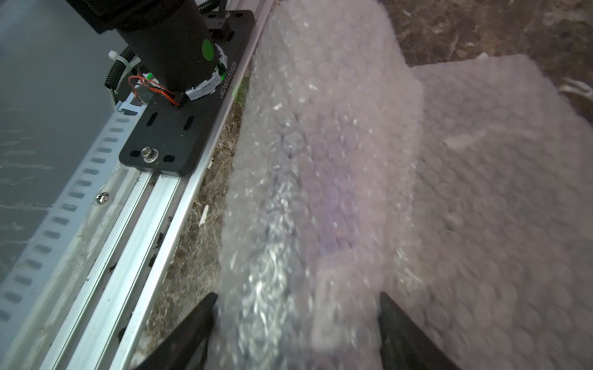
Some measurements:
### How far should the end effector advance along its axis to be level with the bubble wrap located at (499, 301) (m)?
Roughly 0.011 metres.

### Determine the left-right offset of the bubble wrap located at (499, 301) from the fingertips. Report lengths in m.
Right 0.109 metres.

